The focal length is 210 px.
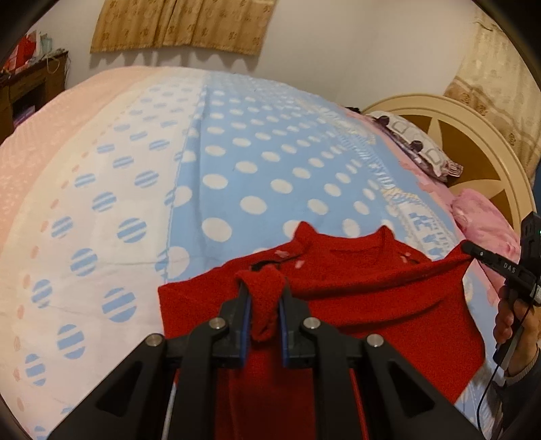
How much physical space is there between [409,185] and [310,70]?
5.627ft

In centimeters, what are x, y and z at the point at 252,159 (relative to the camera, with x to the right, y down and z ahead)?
(-1.8, -10.7, 29.8)

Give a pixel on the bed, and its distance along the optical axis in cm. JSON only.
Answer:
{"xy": [237, 161], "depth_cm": 28.3}

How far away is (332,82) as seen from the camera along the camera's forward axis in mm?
1612

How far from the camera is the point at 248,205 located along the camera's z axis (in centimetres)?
23.5

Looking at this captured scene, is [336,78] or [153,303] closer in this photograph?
[153,303]

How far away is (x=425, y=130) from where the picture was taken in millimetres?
940

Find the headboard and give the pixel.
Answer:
(473, 142)

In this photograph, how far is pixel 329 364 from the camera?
5.4 cm

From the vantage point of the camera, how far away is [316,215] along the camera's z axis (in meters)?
0.262

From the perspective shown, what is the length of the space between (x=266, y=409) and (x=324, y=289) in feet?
0.313

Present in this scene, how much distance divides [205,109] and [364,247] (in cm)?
40.2

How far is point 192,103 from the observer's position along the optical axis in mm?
376

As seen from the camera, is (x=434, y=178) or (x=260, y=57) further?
(x=260, y=57)

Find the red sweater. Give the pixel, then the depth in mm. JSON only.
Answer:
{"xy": [355, 304], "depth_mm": 147}

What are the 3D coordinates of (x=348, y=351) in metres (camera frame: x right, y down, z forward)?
(0.031, 0.044, 0.063)

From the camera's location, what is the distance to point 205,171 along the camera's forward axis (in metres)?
0.249

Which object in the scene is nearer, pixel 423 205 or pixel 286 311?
pixel 286 311

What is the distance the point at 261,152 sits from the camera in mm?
321

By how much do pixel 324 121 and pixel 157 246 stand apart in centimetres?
61.3
